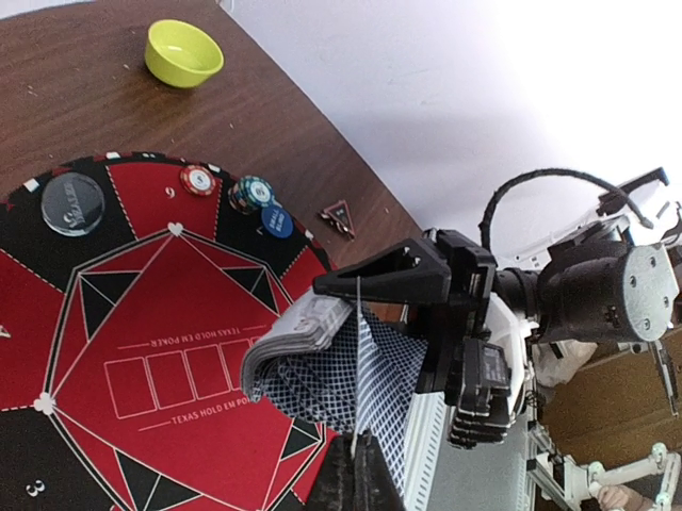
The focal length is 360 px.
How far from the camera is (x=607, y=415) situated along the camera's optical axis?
197.4 centimetres

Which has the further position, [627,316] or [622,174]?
[622,174]

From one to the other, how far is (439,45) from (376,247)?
1.313 ft

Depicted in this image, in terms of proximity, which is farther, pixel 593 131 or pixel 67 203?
pixel 593 131

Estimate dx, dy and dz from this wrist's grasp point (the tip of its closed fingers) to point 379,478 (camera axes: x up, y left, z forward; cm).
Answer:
(0.7, -0.5, -2.5)

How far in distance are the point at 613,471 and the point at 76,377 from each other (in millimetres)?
1176

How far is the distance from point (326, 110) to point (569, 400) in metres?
2.743

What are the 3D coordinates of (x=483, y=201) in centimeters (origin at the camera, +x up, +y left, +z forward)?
(13.8, -28.2, 72.6)

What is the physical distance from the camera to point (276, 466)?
0.985ft

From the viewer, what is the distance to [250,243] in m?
0.397

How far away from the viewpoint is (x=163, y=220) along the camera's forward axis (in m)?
0.322

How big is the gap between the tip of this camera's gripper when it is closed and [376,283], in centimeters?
11.6

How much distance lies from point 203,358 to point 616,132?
30.97 inches

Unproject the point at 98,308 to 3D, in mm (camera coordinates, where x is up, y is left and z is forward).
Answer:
(-34, 207, 243)

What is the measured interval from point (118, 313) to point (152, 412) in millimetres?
87

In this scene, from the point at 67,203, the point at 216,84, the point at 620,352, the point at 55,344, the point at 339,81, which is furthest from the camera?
the point at 620,352

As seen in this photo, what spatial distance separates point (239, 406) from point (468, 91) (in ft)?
2.109

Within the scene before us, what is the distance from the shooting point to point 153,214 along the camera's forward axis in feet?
1.041

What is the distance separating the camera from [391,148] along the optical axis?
2.349 ft

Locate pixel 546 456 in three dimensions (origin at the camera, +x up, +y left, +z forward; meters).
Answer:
(-0.488, -0.501, 0.743)

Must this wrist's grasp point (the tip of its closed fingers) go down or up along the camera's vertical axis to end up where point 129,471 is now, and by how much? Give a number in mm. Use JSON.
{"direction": "down", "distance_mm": 104}

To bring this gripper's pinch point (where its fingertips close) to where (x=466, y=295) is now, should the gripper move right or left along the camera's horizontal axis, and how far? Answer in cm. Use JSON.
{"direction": "right", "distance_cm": 6.6}

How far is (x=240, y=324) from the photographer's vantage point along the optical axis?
1.129 ft

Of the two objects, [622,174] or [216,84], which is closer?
[216,84]

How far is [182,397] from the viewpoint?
10.56 inches

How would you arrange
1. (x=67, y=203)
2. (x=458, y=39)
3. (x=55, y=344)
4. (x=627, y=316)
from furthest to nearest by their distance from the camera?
(x=458, y=39) > (x=67, y=203) > (x=55, y=344) > (x=627, y=316)

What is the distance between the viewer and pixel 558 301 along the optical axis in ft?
0.676
